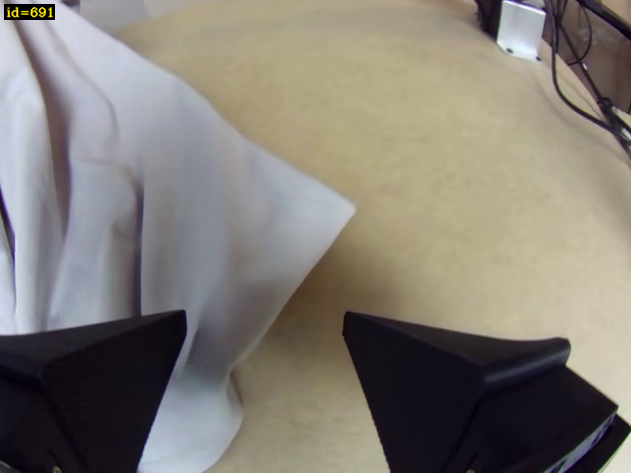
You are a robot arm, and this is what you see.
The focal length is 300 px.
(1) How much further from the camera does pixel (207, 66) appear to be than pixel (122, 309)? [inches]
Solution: 4.8 inches
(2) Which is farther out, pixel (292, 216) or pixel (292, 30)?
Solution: pixel (292, 30)
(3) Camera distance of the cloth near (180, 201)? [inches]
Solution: 6.2 inches
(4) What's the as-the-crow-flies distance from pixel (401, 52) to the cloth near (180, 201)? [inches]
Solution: 8.8 inches
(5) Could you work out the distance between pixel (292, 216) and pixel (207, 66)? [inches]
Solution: 8.5 inches
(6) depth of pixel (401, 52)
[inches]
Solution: 8.9 inches
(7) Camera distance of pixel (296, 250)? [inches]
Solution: 5.8 inches
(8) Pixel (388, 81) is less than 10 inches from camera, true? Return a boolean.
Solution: true
